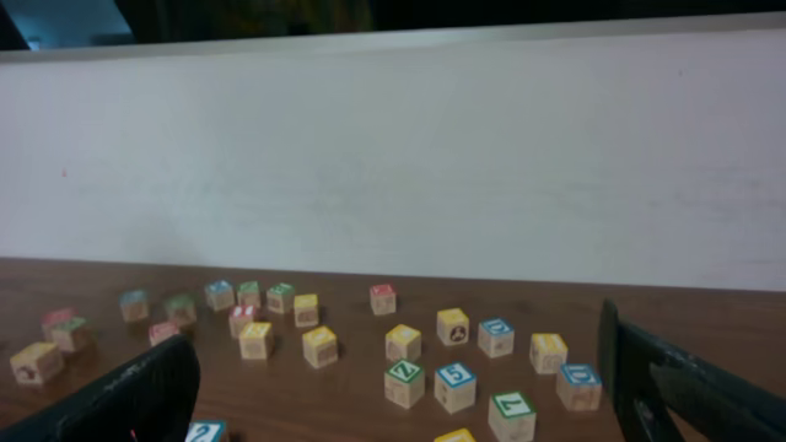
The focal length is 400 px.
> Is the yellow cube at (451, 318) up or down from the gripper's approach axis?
Move down.
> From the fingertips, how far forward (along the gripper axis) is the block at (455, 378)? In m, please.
0.21 m forward.
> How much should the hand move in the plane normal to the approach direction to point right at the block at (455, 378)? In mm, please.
It's 62 mm right and 226 mm down.
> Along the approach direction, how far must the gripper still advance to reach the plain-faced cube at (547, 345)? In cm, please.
Close to 26 cm.
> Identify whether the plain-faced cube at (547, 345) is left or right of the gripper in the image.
Should be right.
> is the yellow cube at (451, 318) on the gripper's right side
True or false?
true
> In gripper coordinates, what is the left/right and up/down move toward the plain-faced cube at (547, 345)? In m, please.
It's 0.17 m right and 0.23 m down.
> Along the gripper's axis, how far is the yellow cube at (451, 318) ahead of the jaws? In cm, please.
Something like 32 cm.
